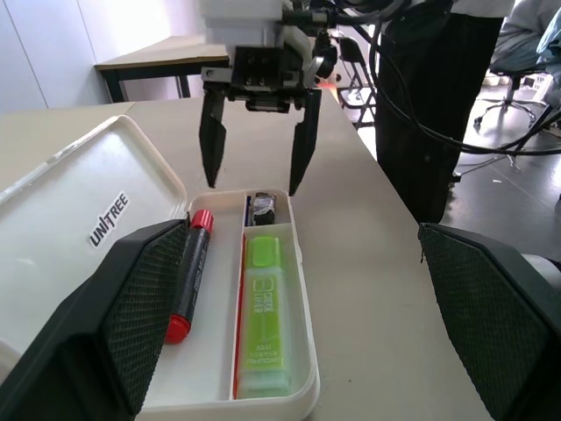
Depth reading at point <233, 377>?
Point <233, 377> sits about 15.0 cm away.
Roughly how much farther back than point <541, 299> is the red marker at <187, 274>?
The red marker at <187, 274> sits 13.7 cm further back.
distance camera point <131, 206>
Depth: 21.5 cm.
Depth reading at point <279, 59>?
Maybe 22.5 cm.
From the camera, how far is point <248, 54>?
It's roughly 22.8 cm from the lens.
